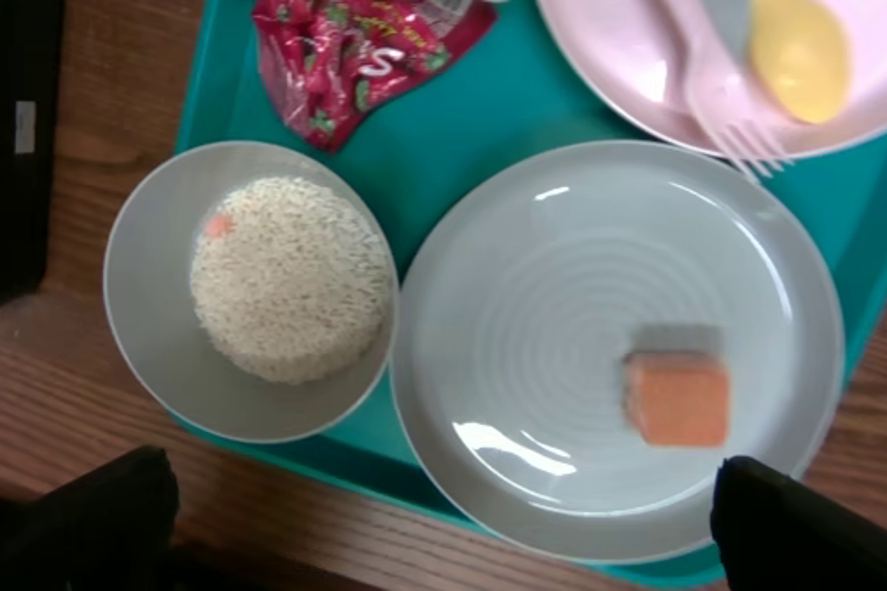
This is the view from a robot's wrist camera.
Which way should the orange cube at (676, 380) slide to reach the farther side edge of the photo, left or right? Left
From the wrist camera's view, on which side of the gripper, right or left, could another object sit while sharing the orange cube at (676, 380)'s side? Right
